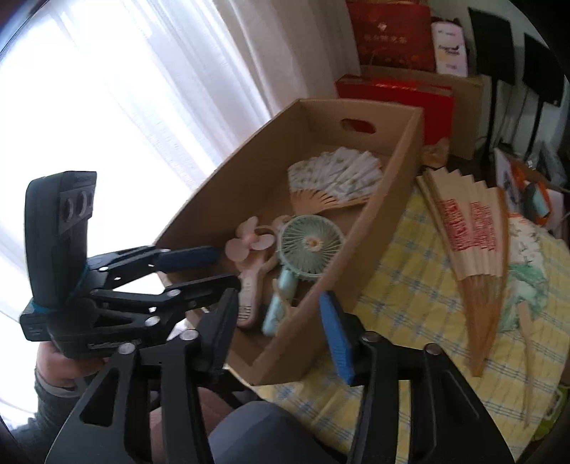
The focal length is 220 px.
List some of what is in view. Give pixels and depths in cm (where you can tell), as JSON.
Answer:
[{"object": "curtain", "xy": [160, 89], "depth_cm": 27.3}, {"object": "red-printed folding fan", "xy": [470, 232]}, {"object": "teal-painted fan", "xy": [527, 282]}, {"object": "yellow checked tablecloth", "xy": [410, 321], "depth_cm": 20.1}]

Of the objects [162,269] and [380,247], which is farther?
[380,247]

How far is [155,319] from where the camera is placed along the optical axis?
0.094 meters

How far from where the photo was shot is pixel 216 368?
0.065 metres

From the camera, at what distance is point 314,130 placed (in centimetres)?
40.4

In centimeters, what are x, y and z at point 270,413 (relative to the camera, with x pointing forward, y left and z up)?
(17.0, 1.0, -18.0)

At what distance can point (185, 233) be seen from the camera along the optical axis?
29.9 centimetres

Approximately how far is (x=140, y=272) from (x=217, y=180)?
0.189 metres

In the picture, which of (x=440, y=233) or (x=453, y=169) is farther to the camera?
(x=453, y=169)

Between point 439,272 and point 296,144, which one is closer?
point 439,272

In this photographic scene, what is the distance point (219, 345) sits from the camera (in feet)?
0.250

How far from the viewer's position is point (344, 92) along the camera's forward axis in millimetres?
477

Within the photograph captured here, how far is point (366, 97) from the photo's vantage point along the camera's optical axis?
0.453m

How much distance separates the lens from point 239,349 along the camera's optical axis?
0.558 ft

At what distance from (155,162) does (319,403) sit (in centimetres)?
45.1

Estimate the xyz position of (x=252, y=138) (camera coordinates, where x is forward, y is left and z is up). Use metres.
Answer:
(0.323, 0.043, 0.156)

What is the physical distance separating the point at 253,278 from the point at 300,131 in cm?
29.2

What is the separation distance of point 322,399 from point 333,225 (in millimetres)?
207
